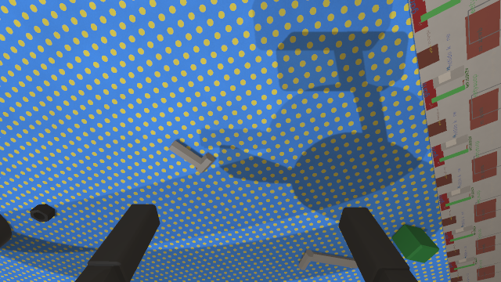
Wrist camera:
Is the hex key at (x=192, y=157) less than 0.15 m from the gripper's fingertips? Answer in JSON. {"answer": true}
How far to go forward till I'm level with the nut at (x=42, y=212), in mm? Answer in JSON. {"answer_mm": 80}
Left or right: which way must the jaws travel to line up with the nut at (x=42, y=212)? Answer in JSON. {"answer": "left"}
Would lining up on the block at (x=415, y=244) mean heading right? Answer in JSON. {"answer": true}
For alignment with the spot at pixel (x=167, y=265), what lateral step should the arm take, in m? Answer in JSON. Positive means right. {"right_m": -0.103}
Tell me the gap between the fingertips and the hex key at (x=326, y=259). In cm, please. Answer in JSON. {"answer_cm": 19.0}
